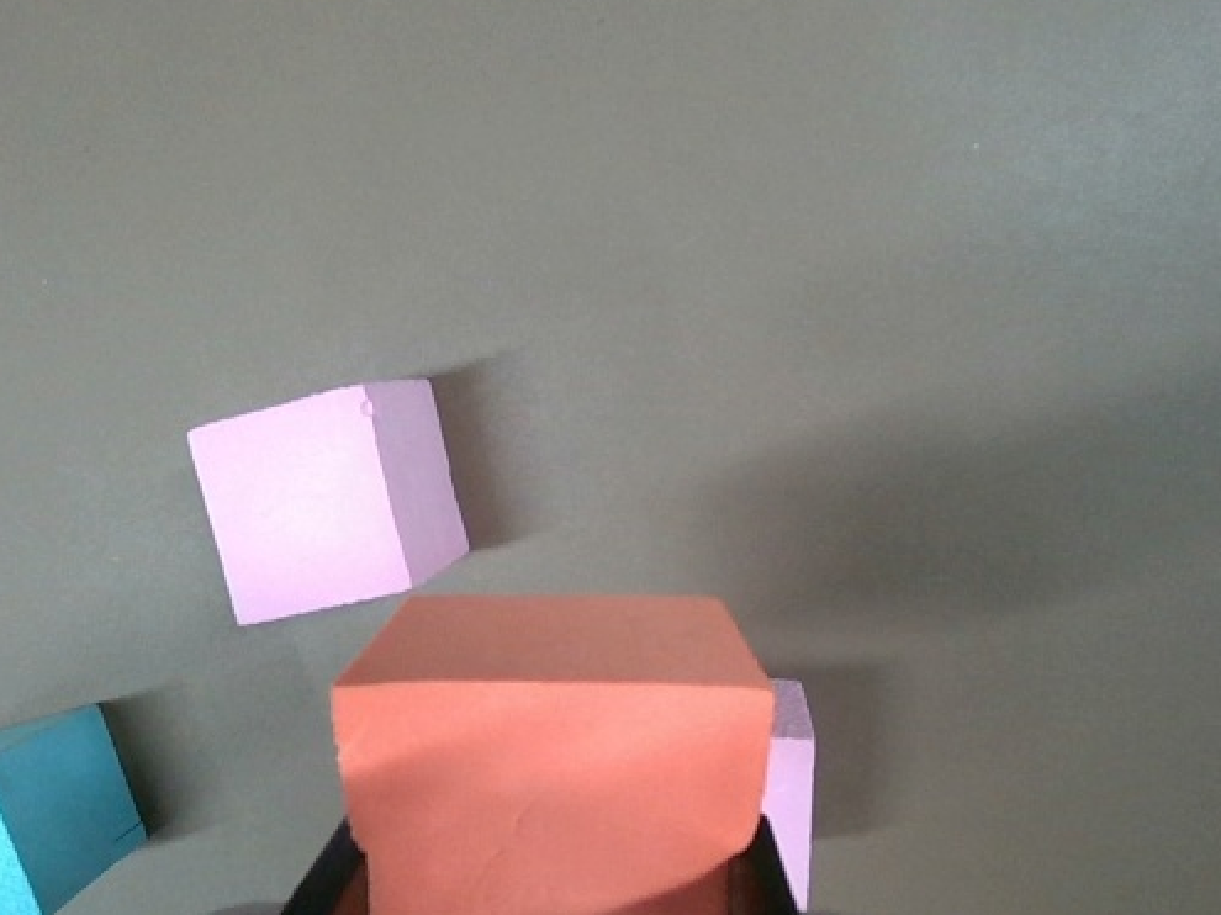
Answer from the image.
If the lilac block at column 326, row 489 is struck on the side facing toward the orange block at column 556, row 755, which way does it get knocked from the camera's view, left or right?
left
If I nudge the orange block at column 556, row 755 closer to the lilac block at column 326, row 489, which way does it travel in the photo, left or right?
left
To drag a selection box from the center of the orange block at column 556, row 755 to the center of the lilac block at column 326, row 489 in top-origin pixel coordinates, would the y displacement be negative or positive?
negative
